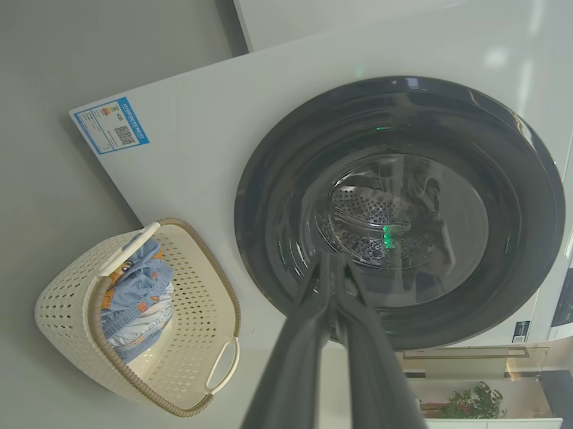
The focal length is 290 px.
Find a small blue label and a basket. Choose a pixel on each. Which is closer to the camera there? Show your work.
Small blue label: at (108, 121), depth ≈ 41.0 cm
Basket: at (163, 379), depth ≈ 50.8 cm
Compare the depths: 41.0 < 50.8
Closer: small blue label
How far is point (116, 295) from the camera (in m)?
0.35
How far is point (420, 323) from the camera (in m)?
0.54
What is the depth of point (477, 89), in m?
0.34
